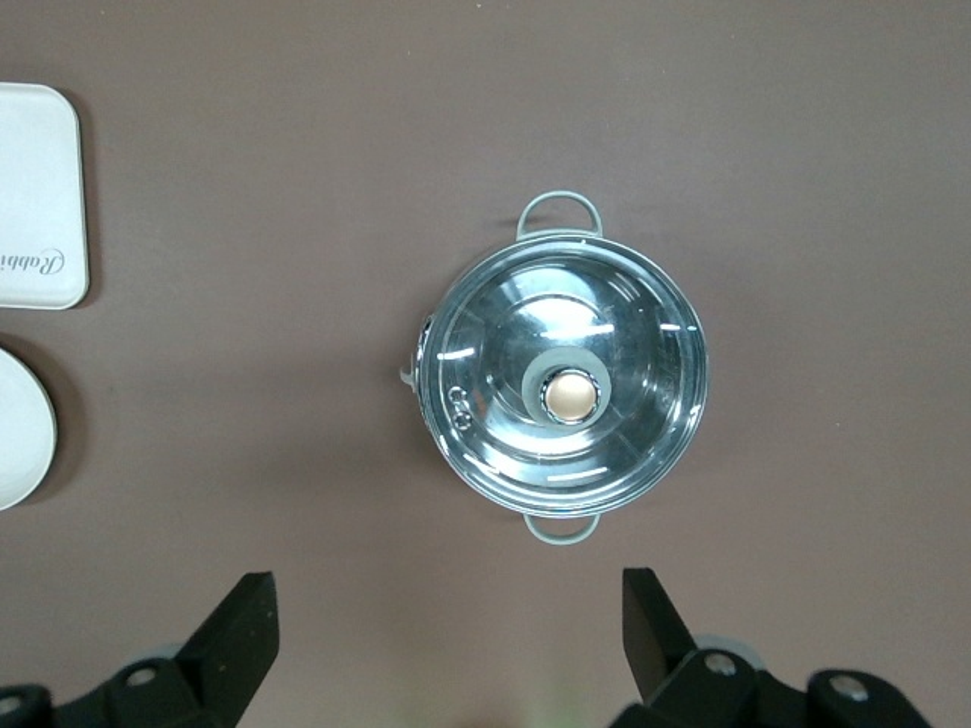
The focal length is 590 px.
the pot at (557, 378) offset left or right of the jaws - Right: 6.5 cm.
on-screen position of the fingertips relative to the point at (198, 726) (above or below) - Above.
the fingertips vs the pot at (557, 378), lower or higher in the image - Lower.
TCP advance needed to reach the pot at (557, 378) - 28.7 cm.
